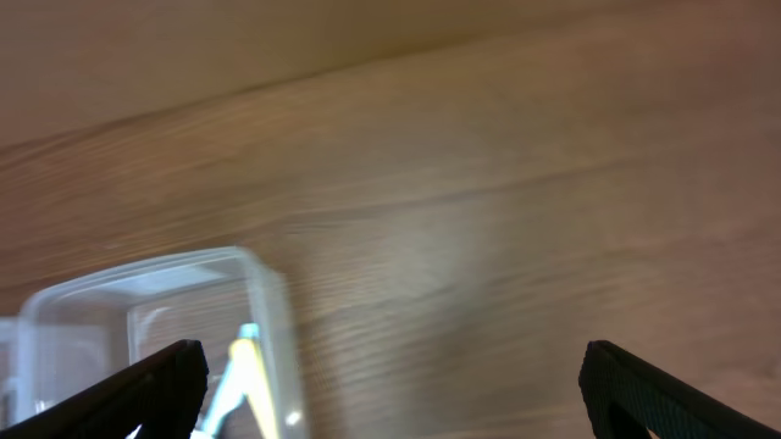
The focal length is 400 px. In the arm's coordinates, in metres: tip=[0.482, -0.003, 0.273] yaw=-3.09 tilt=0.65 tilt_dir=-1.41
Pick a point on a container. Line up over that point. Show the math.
Container: pixel (106, 317)
Spot straight below the gripper: (412, 319)
Offset right in the image ≈ -0.302 m
Offset up in the image ≈ -0.003 m
Image right, in the arm's axes = (cos(yaw), sin(yaw)) = (cos(-3.09), sin(-3.09)) = (-0.999, -0.052)
Image up, in the arm's axes = (-sin(yaw), cos(yaw)) = (0.052, -0.999)
Move = offset right · image right + offset up · image up = -0.302 · (-0.999, -0.052) + (-0.003) · (0.052, -0.999) = (0.302, 0.019) m
New position = tip + move = (0.482, -0.003) + (0.302, 0.019) = (0.784, 0.016) m
Distance to move = √(0.302² + 0.019²) = 0.303 m
Lined up before moving (within 0.02 m)? 0.303 ≥ 0.02, so no
